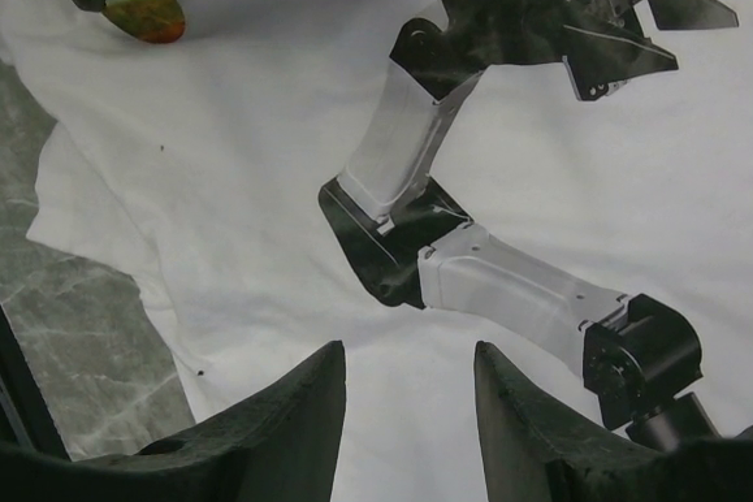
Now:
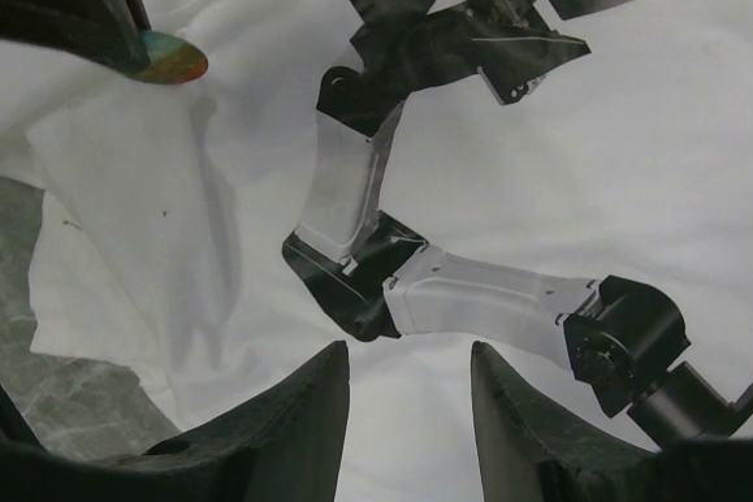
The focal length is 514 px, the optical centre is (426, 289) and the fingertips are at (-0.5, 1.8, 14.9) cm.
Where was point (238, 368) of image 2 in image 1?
[246, 301]
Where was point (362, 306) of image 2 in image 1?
[392, 269]
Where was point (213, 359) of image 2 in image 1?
[221, 288]
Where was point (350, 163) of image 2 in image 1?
[411, 121]
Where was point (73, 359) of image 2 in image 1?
[70, 256]
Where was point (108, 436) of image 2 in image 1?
[91, 345]
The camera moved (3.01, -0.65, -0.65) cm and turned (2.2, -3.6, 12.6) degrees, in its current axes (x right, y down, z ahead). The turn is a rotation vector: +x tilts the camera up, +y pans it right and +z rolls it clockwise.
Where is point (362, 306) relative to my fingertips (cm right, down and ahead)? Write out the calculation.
In image 1: (392, 269)
Lens distortion: small
Without the rotation = (392, 269) rotated by (-2.2, 3.6, -12.6) degrees = (423, 293)
Shift in x = 423 − 362 = 61 px
Pixels from centre = 423 − 426 = -3 px
Depth = (focal length × move right − pixels from centre × move ahead) ÷ shift = (514 × 3.01 − (-3) × (-0.65)) ÷ 61 = (1547.14 − 1.95) ÷ 61 = 1545.19 ÷ 61 = 25.3 cm
Right of the camera = (x − centre x) × depth ÷ focal length = (362 − 426) × 25.3 ÷ 514 = -3.2 cm
Down from the camera = (y − centre y) × depth ÷ focal length = (306 − 289) × 25.3 ÷ 514 = 0.8 cm
Offset = (right, down, depth) − fingertips = (-3.2, 0.8, 25.3) − (-0.5, 1.8, 14.9) = (-2.7, -1.0, 10.4) cm
Would the fingertips close on that exact spot? no
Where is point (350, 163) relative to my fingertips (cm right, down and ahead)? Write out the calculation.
In image 1: (411, 121)
Lens distortion: small
Without the rotation = (411, 121) rotated by (-2.2, 3.6, -12.6) degrees = (409, 146)
Shift in x = 409 − 350 = 59 px
Pixels from centre = 409 − 426 = -17 px
Depth = (focal length × move right − pixels from centre × move ahead) ÷ shift = (514 × 3.01 − (-17) × (-0.65)) ÷ 59 = (1547.14 − 11.05) ÷ 59 = 1536.09 ÷ 59 = 26.0 cm
Right of the camera = (x − centre x) × depth ÷ focal length = (350 − 426) × 26.0 ÷ 514 = -3.8 cm
Down from the camera = (y − centre y) × depth ÷ focal length = (163 − 289) × 26.0 ÷ 514 = -6.4 cm
Offset = (right, down, depth) − fingertips = (-3.8, -6.4, 26.0) − (-0.5, 1.8, 14.9) = (-3.3, -8.2, 11.1) cm
Would the fingertips close on that exact spot? no
